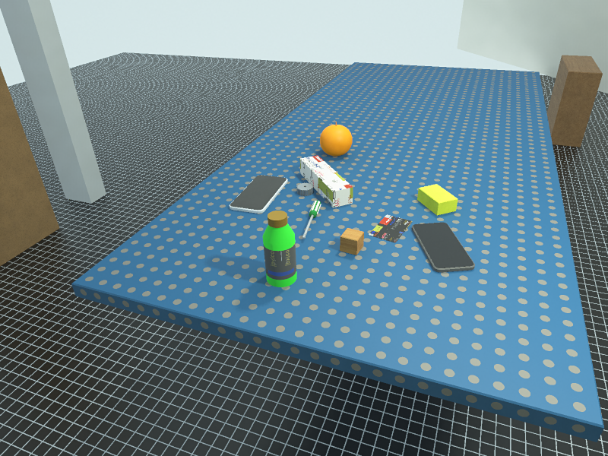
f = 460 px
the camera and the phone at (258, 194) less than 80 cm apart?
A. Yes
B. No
B.
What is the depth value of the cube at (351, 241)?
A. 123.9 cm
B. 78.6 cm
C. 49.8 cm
B.
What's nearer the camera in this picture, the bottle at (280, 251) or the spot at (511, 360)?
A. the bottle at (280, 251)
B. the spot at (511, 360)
B.
